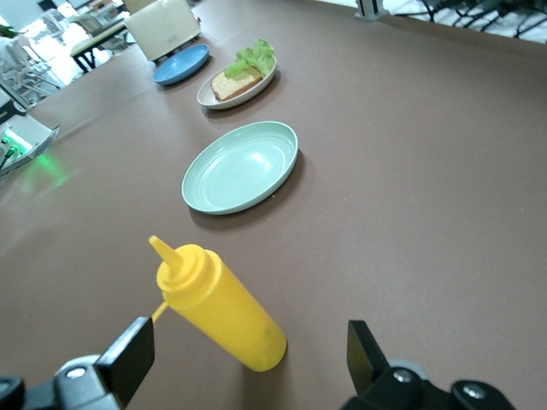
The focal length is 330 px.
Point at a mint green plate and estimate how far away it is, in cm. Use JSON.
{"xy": [243, 166], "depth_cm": 53.2}
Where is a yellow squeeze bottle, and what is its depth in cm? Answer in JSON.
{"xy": [222, 307], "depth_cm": 23.0}
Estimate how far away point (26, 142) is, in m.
1.045
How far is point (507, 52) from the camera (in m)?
0.477
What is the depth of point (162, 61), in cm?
119.9
